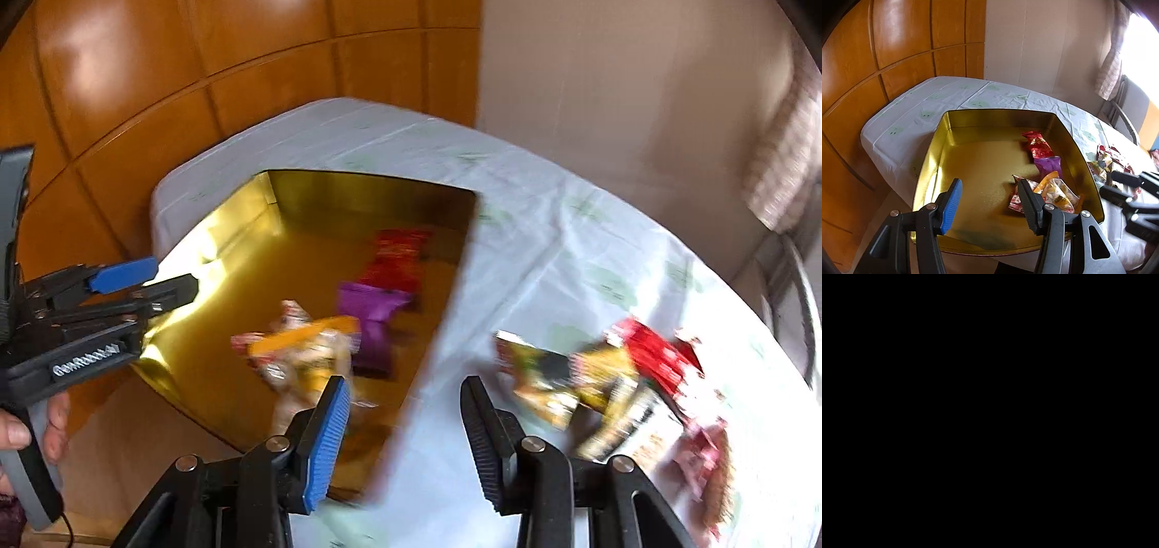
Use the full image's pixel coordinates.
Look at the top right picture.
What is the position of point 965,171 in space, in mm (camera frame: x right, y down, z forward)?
(-43, 46, 236)

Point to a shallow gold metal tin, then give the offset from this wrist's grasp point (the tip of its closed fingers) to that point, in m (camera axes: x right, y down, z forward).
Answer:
[953,134], offset (-0.088, -0.063, 0.173)

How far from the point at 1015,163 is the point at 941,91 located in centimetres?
44.5

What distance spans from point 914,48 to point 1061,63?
1.30 m

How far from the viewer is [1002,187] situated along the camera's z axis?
0.21m

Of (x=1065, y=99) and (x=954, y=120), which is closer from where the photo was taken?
(x=954, y=120)

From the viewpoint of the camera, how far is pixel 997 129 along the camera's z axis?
0.32 metres

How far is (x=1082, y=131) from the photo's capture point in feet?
1.08

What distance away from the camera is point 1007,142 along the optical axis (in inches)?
11.43

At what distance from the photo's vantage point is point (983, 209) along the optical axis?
18.7 centimetres

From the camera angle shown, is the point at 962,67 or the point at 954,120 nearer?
the point at 954,120

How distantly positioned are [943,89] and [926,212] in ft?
1.80

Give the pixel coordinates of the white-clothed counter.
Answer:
(910, 117)

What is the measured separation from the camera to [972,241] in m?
0.15

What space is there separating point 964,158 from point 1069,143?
0.22 m

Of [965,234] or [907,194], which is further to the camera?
[907,194]

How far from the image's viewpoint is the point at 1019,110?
0.30 m

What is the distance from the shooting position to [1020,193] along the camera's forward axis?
102mm

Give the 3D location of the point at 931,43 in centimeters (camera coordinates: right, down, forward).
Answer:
(-38.0, -67.9, 59.0)
